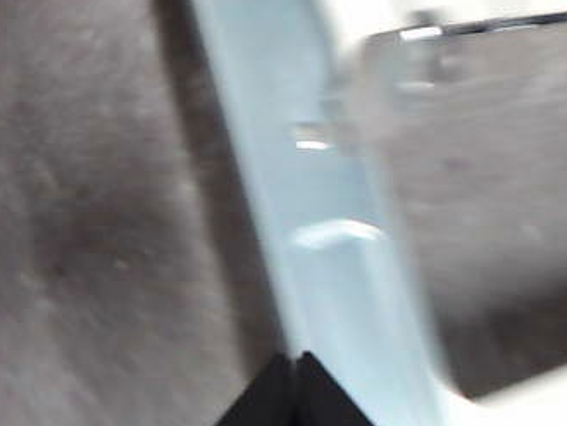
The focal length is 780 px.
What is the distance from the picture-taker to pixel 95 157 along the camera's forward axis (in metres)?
0.192

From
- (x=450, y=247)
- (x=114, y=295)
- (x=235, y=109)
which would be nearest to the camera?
(x=235, y=109)

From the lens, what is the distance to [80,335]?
0.595 ft

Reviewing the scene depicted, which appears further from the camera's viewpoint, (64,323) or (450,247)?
(450,247)

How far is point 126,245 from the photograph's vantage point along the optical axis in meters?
0.190

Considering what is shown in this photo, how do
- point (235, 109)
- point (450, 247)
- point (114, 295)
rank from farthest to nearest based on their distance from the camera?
1. point (450, 247)
2. point (114, 295)
3. point (235, 109)

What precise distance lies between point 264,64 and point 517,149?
110 mm

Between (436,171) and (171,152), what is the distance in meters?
0.081

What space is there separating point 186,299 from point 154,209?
24 mm

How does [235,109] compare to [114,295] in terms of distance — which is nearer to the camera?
[235,109]

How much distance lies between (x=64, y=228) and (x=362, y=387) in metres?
0.078

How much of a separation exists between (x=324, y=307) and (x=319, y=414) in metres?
0.065

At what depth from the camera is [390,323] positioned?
170mm

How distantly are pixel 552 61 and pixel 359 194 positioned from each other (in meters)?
0.124

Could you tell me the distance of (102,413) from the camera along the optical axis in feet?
0.590

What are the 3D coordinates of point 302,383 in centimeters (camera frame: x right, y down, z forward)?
(0.3, 2.3, 10.8)

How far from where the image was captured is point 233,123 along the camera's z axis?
0.165 m

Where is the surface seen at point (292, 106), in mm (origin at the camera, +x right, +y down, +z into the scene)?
(2, -23, 170)

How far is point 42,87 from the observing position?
190 mm

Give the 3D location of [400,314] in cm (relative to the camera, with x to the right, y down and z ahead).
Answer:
(2.6, 2.2, 17.1)

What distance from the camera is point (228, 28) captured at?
16.9 cm

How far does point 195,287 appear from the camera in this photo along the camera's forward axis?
0.195 metres

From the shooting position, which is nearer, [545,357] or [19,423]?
[19,423]
